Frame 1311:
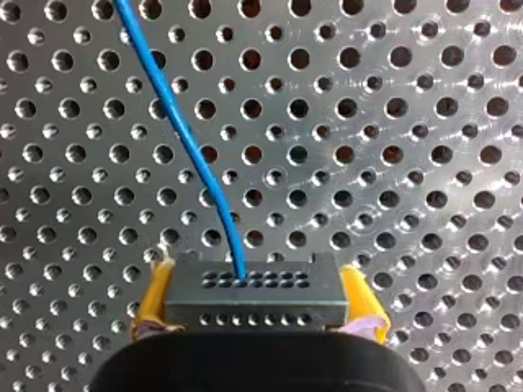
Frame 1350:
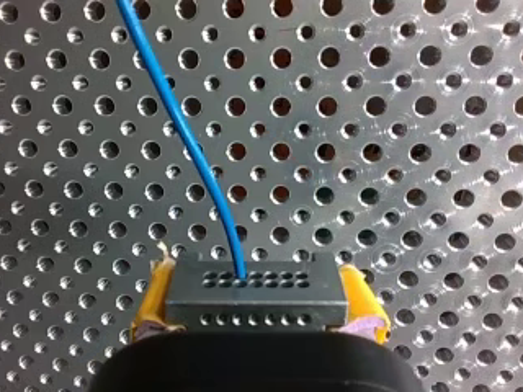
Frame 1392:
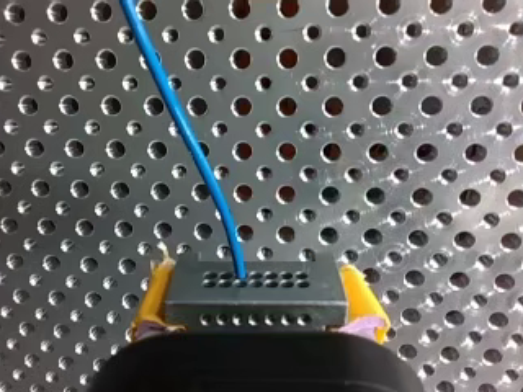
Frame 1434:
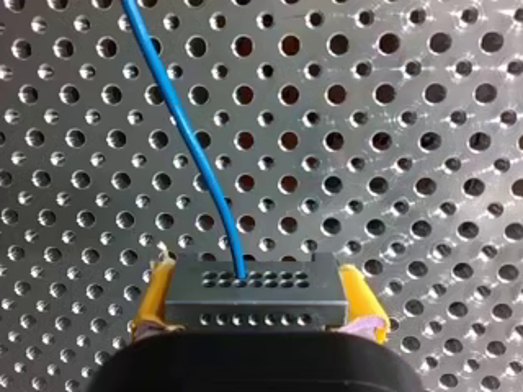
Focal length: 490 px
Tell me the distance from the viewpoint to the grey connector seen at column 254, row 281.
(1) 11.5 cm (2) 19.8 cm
1
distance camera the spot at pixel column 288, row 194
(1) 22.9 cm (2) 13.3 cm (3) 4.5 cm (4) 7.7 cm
1
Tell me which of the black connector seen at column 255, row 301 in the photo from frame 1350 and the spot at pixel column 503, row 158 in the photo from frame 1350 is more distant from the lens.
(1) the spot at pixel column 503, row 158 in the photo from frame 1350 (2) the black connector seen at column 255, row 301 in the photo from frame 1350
1
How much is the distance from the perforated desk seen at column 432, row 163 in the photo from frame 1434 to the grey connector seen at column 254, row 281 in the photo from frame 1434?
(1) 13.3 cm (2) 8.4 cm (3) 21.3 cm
1
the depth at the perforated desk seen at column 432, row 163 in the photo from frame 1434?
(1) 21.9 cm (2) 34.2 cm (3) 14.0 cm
1
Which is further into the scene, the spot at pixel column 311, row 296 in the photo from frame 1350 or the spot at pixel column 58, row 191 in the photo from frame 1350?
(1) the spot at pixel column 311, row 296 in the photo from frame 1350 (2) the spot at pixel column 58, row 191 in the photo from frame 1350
2
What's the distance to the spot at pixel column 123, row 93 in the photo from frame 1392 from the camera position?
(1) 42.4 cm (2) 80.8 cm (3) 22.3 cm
3
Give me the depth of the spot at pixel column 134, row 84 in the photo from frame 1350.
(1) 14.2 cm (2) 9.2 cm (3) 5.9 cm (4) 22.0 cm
4
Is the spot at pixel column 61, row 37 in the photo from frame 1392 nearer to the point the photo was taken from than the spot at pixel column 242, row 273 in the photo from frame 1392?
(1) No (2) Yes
1
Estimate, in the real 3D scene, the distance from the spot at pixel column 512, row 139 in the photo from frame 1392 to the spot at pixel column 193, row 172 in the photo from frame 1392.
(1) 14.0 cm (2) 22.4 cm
1
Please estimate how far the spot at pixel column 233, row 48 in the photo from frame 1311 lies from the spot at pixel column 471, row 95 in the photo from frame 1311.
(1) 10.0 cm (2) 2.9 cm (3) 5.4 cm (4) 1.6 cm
1
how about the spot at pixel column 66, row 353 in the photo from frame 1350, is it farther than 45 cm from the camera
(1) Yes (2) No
2
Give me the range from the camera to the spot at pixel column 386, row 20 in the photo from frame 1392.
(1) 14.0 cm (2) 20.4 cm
2
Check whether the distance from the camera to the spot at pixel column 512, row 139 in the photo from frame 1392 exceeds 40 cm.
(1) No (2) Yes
1
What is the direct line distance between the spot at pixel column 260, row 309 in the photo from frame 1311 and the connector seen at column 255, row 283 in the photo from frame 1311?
0.9 cm
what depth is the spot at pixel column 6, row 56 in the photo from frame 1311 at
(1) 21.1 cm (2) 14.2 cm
1
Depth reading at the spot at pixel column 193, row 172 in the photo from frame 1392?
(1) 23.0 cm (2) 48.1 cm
1
